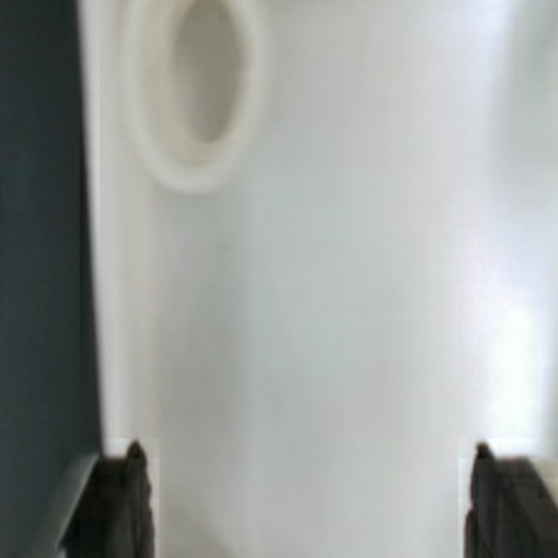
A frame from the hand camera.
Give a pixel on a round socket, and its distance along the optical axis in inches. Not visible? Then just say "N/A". [195, 88], 4.9 in
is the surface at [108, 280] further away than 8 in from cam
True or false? False.
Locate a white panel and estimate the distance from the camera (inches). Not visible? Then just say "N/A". [349, 275], 5.2 in
